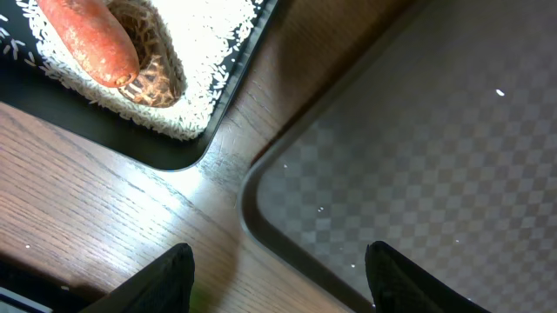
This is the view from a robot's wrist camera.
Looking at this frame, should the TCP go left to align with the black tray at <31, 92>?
Yes
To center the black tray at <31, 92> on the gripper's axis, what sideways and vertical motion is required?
To line the gripper up with the black tray at <31, 92> in its own frame, it should move 15cm to the left and 3cm up.
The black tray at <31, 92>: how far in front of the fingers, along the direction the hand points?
Counting only the direction the gripper points, the black tray at <31, 92> is ahead of the jaw tips by 10cm.
